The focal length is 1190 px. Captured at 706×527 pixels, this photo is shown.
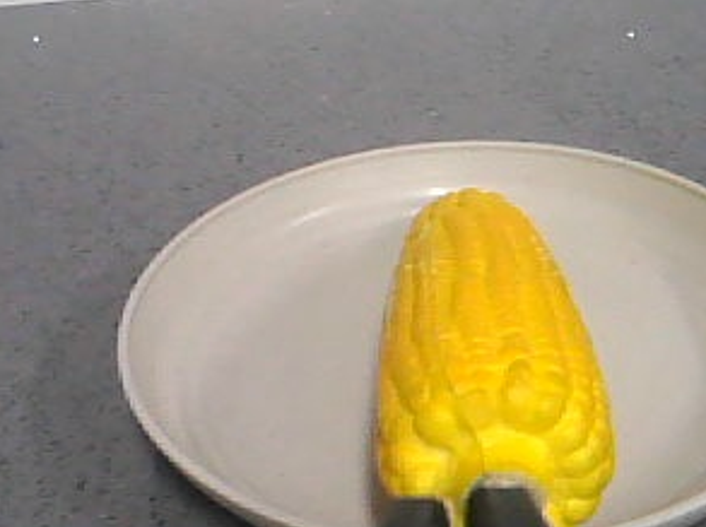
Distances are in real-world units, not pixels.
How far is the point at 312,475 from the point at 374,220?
0.124 m

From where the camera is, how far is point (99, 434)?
1.109ft

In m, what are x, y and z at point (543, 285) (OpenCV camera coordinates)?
(0.047, 0.006, 0.295)

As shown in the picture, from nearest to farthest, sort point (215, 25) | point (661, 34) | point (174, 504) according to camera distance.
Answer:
point (174, 504) → point (661, 34) → point (215, 25)

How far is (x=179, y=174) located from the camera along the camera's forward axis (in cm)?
47.0

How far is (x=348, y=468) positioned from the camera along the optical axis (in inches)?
11.95

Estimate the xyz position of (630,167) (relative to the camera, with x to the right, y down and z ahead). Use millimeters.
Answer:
(94, -33, 400)

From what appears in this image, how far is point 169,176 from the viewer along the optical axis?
0.468m

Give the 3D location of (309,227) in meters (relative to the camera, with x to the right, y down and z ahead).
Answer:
(-0.015, -0.012, 0.396)

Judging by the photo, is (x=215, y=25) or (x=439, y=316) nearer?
(x=439, y=316)

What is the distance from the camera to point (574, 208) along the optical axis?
1.314ft

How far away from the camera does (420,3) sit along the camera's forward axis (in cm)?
60.8

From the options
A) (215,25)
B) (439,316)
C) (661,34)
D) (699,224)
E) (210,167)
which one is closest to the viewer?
(439,316)

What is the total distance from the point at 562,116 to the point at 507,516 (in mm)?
399

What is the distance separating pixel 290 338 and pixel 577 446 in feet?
0.412

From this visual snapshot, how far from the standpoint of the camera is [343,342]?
352 millimetres

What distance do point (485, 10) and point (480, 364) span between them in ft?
1.192

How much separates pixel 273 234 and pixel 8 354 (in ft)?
0.291

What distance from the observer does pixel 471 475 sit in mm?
241

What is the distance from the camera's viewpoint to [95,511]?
31.2 centimetres

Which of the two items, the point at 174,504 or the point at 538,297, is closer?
the point at 538,297

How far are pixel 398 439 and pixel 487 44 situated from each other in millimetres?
339

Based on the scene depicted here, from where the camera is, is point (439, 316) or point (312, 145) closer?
point (439, 316)
